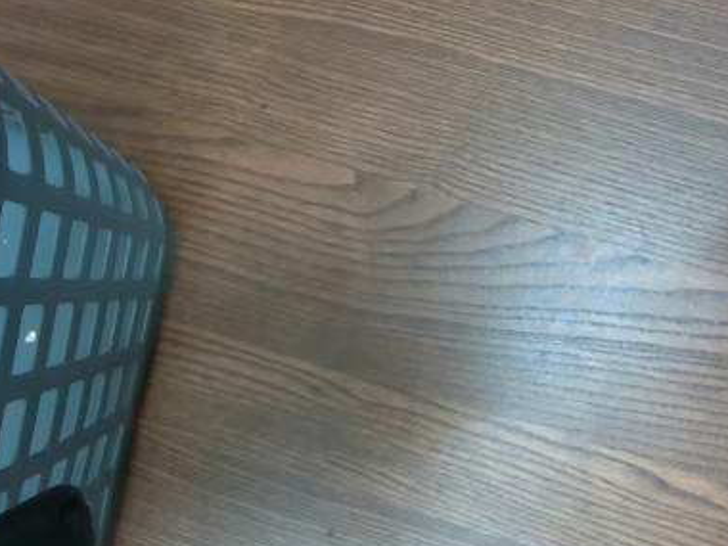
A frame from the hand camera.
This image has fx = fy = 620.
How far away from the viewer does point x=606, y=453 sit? The camera is 36.8 cm from point x=606, y=453.
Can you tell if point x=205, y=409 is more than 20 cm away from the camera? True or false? true
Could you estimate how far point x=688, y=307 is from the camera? The camera is 36.5 cm from point x=688, y=307.
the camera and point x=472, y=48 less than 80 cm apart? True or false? true
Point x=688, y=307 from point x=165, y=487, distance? It comes to 34.7 cm.
